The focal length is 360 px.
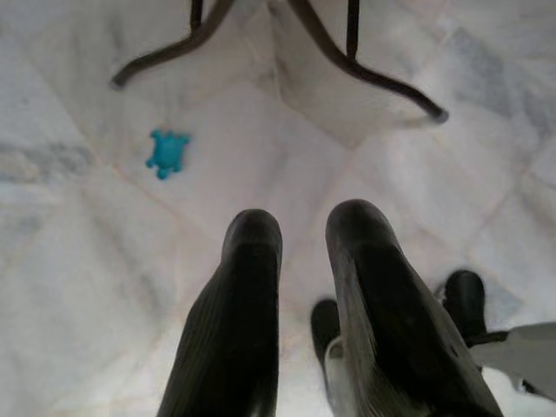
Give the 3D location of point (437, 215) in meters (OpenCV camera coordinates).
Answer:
(0.285, 0.011, 0.644)

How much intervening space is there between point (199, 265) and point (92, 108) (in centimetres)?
36.4

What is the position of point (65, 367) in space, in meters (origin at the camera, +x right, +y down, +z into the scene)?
(-0.381, 0.282, 0.629)

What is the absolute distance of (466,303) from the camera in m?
0.614

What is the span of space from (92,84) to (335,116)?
469 millimetres

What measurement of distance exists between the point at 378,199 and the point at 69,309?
0.591 meters

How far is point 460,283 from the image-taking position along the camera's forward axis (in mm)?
625

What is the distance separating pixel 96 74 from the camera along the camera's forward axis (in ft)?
2.242

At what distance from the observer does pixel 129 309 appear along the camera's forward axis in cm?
63.4

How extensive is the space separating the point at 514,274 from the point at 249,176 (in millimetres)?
506

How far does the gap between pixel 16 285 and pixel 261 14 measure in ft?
2.232

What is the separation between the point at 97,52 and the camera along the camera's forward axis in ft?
2.265

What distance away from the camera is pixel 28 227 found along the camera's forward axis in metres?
0.656

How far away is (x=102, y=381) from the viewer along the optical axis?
2.048 feet

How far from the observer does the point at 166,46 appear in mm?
680

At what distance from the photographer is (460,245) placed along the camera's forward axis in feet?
2.097

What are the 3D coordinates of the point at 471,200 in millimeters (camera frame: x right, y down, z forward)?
(348, -16, 646)

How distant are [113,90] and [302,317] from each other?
0.551 m
